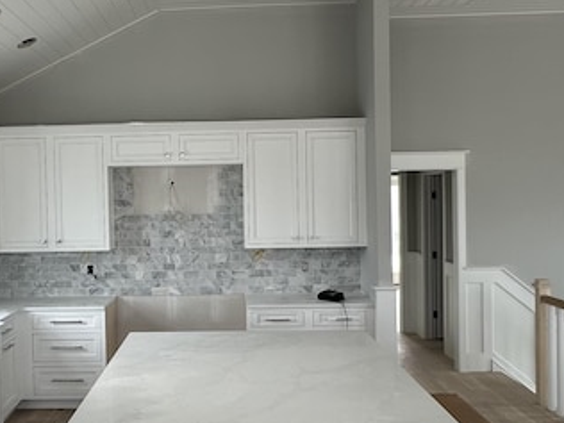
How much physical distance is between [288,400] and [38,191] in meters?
4.38

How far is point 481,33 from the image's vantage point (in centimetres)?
838

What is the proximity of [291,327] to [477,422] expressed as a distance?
303 centimetres

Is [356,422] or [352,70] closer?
[356,422]

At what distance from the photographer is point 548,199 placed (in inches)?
334

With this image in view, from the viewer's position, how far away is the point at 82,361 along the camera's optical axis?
698 cm

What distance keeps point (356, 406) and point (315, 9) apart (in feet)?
16.9

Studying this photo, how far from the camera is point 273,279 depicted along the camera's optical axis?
25.6ft

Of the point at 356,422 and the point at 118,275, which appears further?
the point at 118,275

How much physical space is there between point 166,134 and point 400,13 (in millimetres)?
2305

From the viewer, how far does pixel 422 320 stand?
1076cm

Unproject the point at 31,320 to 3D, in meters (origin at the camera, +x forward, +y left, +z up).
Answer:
(6.92, 1.89, -0.82)

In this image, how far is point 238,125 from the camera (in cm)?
733

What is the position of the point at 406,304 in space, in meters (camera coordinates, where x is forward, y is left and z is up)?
(11.48, -1.48, -1.12)

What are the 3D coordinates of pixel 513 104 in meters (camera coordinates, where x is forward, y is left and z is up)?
(8.44, -1.96, 0.91)

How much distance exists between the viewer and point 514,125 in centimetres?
845

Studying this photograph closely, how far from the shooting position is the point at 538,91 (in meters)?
8.45

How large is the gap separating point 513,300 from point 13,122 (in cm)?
457

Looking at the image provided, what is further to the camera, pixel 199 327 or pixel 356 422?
pixel 199 327

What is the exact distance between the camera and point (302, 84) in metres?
7.93

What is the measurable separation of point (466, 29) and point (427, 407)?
5636 millimetres
